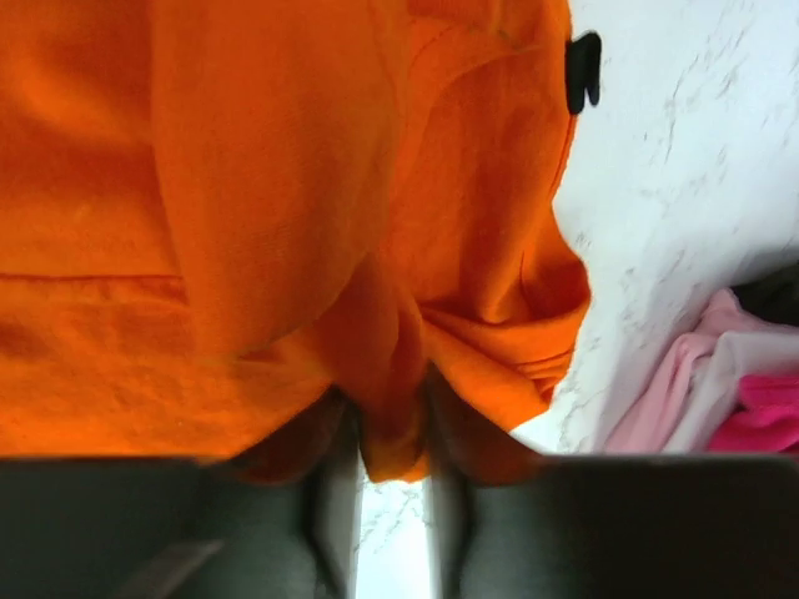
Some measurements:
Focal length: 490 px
To centre the magenta cloth near (764, 424), which direction would be productive to pan, left or right?
=> right
Which side edge of the frame is the magenta cloth near (764, 424) farthest from: right or left?
=> left
